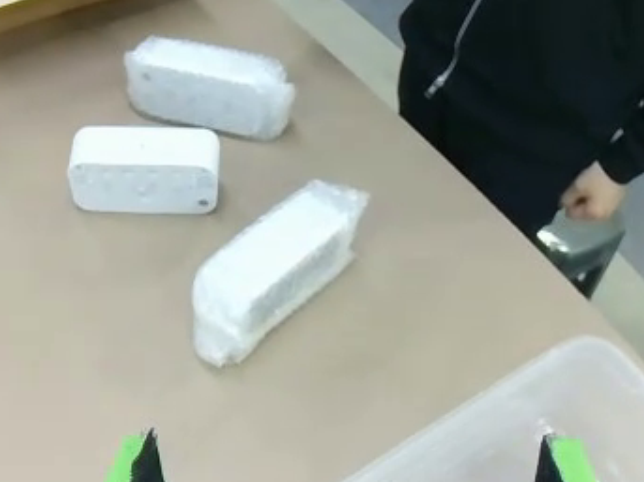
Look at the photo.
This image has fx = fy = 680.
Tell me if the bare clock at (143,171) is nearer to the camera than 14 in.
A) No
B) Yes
A) No
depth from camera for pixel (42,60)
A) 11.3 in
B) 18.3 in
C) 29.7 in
C) 29.7 in
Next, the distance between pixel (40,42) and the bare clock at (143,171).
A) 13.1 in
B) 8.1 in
A) 13.1 in
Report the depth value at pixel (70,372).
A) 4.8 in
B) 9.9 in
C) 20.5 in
C) 20.5 in
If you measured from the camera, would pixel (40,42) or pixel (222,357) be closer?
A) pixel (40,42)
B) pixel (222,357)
B) pixel (222,357)
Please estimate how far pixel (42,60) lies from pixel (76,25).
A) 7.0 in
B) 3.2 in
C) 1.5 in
B) 3.2 in
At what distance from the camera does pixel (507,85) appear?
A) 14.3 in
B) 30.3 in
B) 30.3 in
